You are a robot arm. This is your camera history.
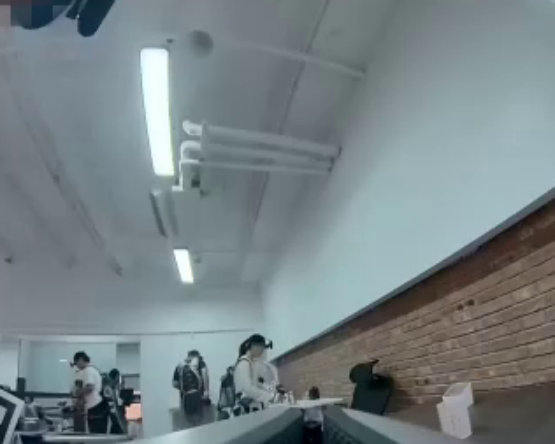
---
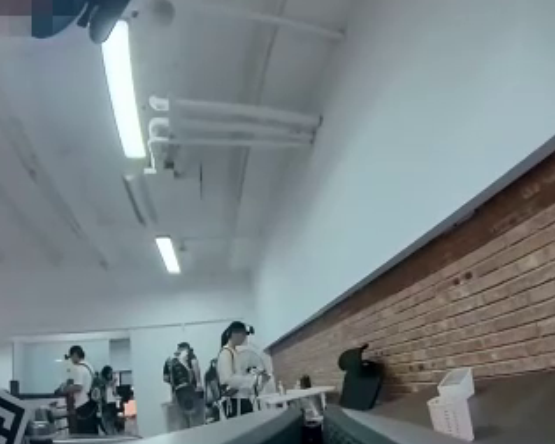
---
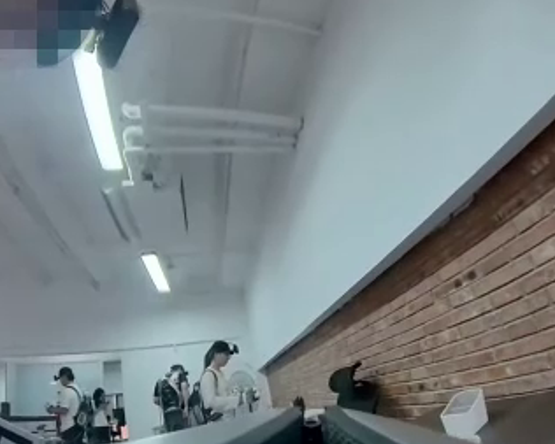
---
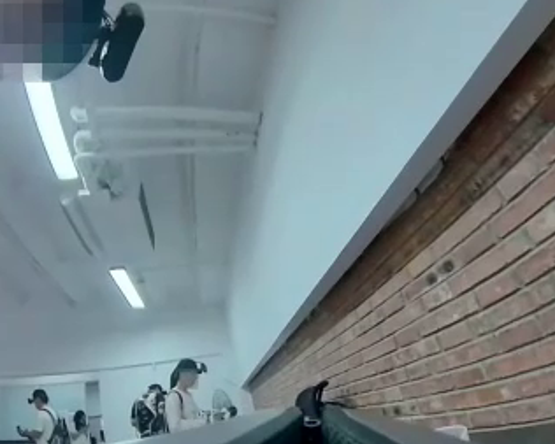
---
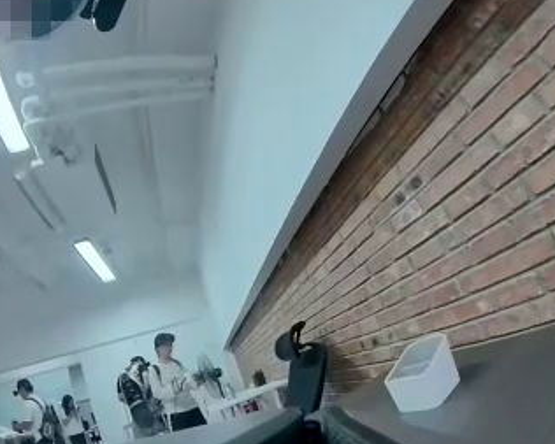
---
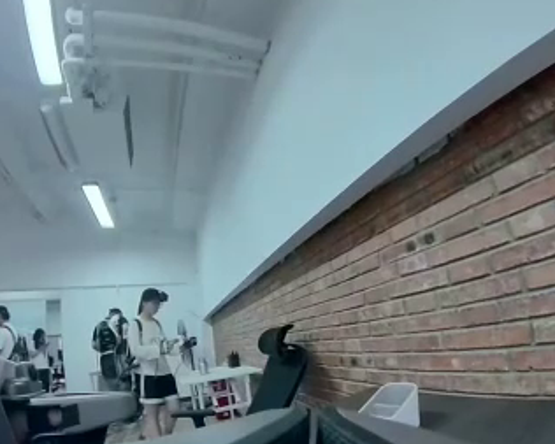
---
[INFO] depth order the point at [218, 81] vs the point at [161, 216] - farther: The point at [161, 216]
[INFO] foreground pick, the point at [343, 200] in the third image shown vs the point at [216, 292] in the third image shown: The point at [343, 200] in the third image shown
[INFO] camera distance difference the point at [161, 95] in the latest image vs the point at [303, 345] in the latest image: 1.20 metres
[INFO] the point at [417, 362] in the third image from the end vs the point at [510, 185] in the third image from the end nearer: The point at [510, 185] in the third image from the end
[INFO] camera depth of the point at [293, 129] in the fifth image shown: 0.95 metres
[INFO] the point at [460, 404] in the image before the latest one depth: 0.26 metres
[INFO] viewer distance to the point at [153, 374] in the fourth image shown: 3.92 metres
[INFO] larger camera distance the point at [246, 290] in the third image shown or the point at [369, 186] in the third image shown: The point at [246, 290] in the third image shown
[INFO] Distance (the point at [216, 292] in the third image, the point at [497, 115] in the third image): 5.20 metres
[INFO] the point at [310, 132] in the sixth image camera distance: 1.12 metres
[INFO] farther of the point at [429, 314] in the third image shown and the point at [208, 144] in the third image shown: The point at [208, 144] in the third image shown
